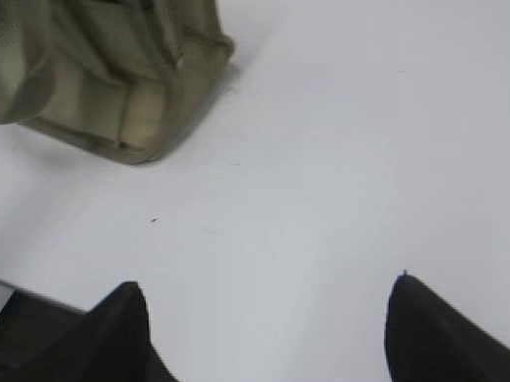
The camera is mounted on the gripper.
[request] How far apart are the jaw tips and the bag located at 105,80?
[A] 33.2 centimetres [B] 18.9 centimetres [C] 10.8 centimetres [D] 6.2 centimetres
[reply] A
